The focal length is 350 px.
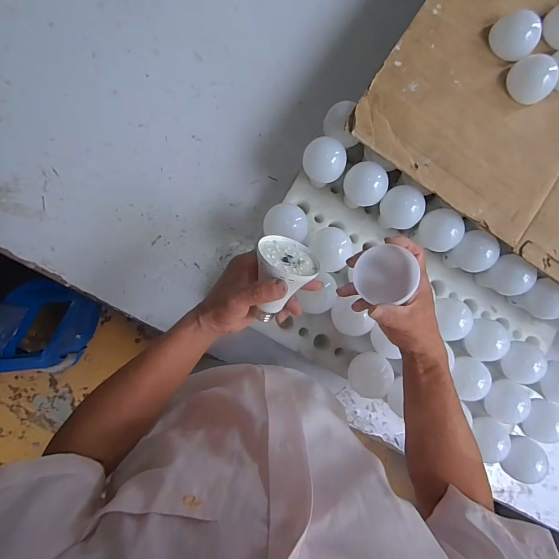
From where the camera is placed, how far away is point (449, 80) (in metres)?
0.512

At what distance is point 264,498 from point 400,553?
0.101 meters

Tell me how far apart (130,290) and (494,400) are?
0.628m

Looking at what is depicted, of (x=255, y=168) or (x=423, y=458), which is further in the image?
(x=255, y=168)

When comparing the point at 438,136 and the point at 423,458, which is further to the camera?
the point at 438,136

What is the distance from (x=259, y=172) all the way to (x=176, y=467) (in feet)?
1.719

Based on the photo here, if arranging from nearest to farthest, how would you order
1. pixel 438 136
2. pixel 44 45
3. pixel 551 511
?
pixel 438 136, pixel 44 45, pixel 551 511

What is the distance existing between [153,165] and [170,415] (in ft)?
1.450

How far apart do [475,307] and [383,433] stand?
29.0cm

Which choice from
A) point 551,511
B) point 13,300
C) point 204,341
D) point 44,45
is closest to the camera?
point 204,341

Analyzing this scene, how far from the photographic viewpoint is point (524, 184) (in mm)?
513

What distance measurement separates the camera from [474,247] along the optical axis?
1.769 ft

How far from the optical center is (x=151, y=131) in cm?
63.8

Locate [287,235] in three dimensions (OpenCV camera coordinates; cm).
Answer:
(1.2, -6.4, 50.0)

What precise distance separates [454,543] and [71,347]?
118.1 centimetres

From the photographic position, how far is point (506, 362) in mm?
551

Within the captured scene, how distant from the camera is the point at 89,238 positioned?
61.4 cm

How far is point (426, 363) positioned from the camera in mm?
390

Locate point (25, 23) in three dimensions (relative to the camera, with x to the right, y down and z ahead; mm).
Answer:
(-448, -452, 612)

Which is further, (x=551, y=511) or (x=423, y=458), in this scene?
(x=551, y=511)

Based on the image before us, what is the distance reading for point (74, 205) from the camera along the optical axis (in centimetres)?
61.7

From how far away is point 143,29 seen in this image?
64.6 centimetres

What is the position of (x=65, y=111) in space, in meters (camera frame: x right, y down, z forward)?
(-0.381, -0.300, 0.617)
